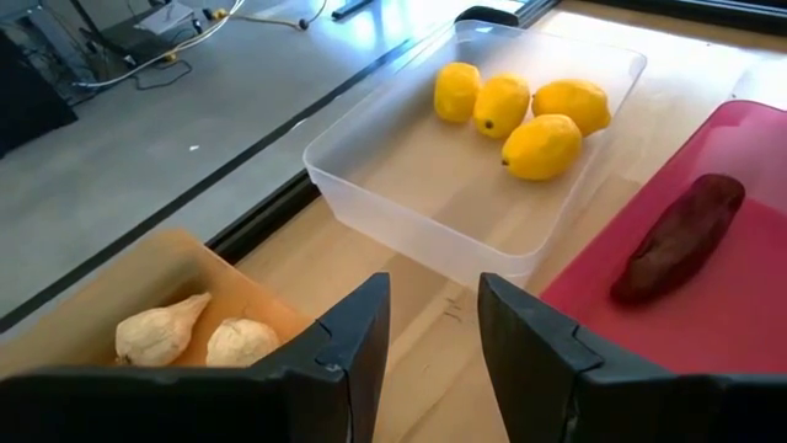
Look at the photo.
* **L/R offset from the fingertips to the yellow lemon at (504, 96):** 9 cm right
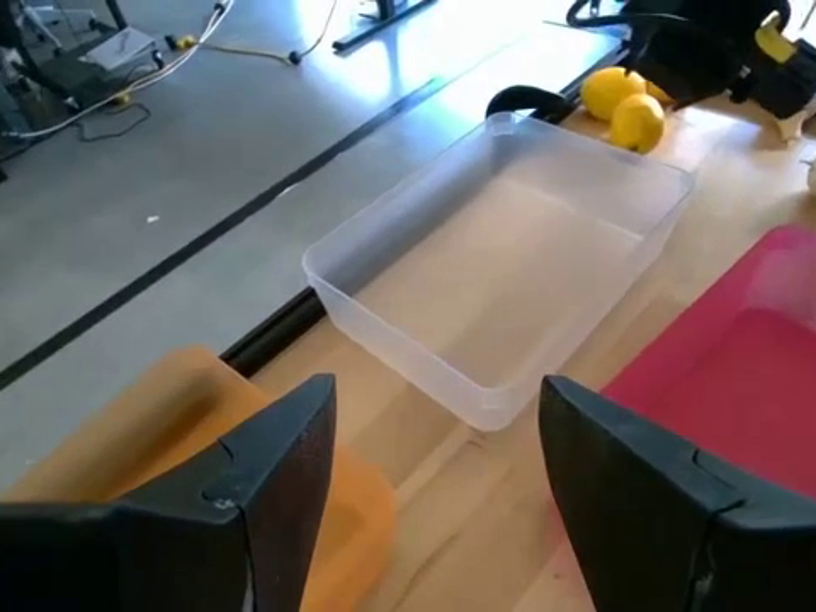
* **L/R offset from the fingertips to the pink tray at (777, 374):** 25 cm right
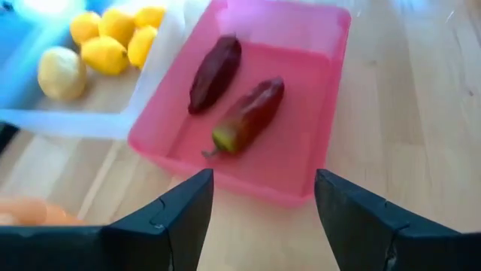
* **L/R offset from the fingertips to the yellow lemon at (146, 34):** 15 cm left
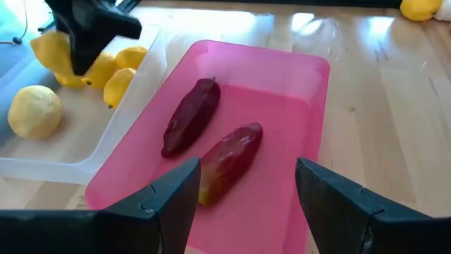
* **L/R offset from the fingertips to the yellow lemon at (130, 56):** 16 cm left
